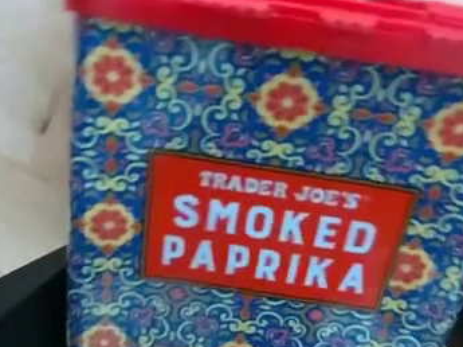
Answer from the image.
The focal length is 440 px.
Input: Find: distance between gripper tips and the blue patterned smoked-paprika tin @ (298, 225). Roughly is fine.
Output: 5 centimeters in a straight line.
